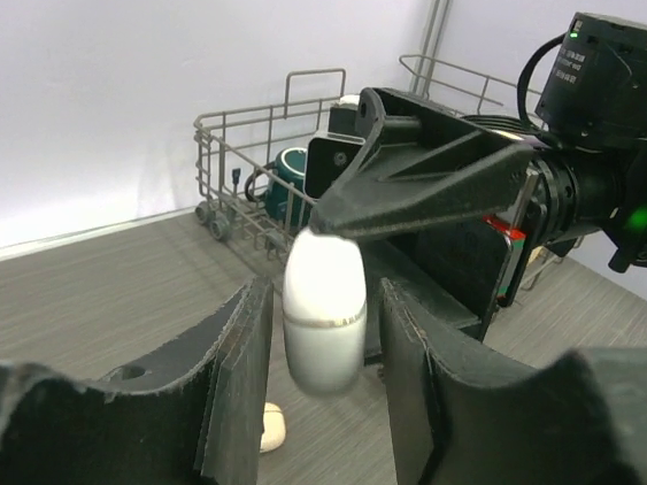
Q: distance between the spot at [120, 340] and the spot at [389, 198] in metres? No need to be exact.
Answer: Straight line: 0.44 metres.
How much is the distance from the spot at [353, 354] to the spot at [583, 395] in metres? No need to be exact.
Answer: About 0.09 metres apart.
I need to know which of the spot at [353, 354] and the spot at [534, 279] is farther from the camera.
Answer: Farther: the spot at [534, 279]
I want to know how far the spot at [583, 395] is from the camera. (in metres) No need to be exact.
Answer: That's 0.04 metres.
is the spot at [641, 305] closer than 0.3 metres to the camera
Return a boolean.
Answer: False
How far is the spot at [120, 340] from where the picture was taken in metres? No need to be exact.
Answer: Around 0.49 metres.
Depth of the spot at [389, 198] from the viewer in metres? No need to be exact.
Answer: Somewhere near 0.15 metres.
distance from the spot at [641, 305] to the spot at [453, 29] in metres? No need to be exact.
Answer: 0.60 metres or so.
